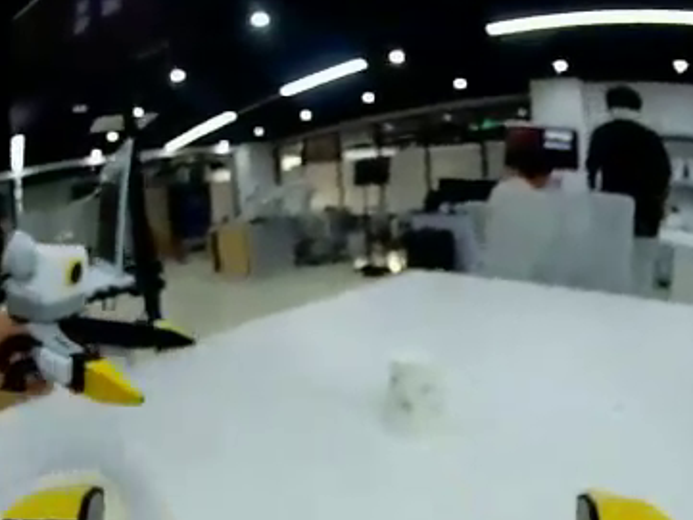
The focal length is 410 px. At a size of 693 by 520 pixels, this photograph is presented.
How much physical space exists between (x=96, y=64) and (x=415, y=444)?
0.798 metres

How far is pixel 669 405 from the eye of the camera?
14.40 inches

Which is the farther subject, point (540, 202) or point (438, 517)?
point (540, 202)

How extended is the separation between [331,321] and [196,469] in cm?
49.1

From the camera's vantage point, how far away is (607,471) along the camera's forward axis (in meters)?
0.285

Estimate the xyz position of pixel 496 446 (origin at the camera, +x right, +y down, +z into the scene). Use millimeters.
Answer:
(152, 181, 357)

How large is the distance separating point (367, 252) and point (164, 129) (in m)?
3.727

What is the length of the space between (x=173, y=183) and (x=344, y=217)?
2695 millimetres

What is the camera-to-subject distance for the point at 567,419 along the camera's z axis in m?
0.386

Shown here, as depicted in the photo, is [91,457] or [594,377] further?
[594,377]

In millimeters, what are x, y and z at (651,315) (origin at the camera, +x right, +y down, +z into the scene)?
(666, 94, 702)

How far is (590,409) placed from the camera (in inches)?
15.54

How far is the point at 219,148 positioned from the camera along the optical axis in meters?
6.437

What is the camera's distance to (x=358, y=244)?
20.274 feet

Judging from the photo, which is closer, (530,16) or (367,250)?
(530,16)

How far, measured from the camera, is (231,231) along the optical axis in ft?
18.134

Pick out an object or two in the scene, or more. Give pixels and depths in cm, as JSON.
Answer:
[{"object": "lone paper cup", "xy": [415, 392], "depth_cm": 38.3}]

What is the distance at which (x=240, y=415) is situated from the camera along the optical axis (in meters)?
0.457
